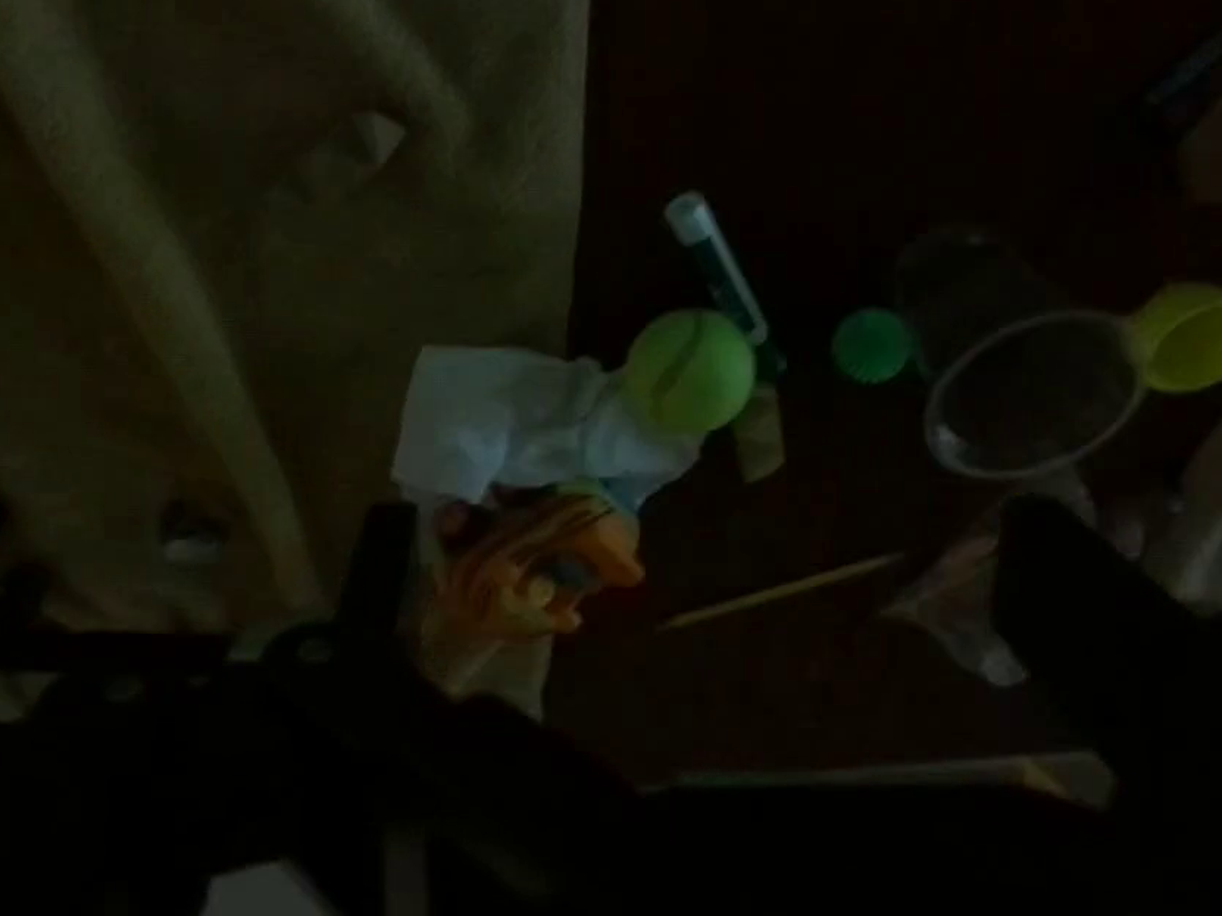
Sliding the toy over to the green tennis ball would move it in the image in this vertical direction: up.
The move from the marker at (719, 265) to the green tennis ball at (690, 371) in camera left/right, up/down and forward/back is 1.4cm left, 5.1cm down and 0.2cm back.
